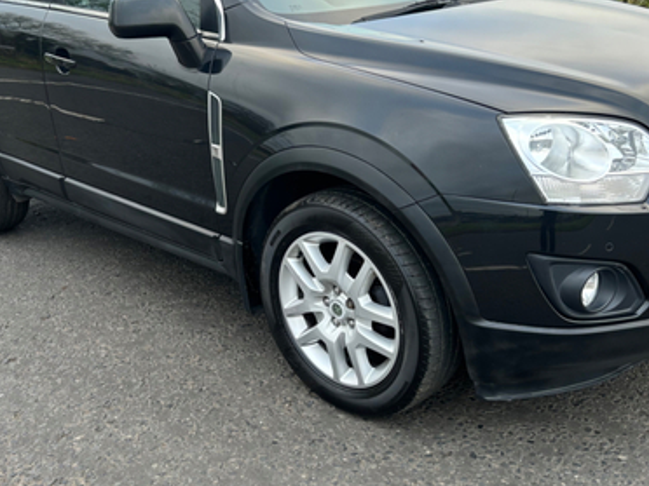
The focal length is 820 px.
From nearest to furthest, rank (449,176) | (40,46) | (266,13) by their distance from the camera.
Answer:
(449,176) → (266,13) → (40,46)

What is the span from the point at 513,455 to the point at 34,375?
1.83 metres

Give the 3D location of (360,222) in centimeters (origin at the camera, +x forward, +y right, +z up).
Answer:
(251, 11, 6)

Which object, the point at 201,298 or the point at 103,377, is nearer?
the point at 103,377

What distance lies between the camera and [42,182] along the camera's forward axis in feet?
13.1

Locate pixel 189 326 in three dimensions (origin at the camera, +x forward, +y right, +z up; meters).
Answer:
(3.54, -0.58, -0.36)

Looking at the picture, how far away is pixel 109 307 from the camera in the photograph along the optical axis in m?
3.75

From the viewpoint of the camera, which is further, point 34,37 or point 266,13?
point 34,37

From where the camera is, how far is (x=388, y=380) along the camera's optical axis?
8.64ft

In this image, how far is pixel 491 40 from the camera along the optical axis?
2.63 metres

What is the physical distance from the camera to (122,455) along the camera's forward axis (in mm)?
2648

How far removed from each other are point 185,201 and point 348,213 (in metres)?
0.86

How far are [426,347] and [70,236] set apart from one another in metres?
2.86

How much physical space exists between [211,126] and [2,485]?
4.46 feet

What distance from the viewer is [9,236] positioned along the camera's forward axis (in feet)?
15.5

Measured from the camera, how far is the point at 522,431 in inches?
107

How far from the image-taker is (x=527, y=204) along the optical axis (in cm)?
219

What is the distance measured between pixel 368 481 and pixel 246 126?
1.22m

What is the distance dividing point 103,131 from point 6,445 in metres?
1.34

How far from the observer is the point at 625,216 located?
2.17 metres

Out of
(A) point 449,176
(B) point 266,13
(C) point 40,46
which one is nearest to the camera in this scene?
(A) point 449,176

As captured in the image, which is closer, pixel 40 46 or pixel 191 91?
pixel 191 91

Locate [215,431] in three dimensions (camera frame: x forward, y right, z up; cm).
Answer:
(277, -37, -63)
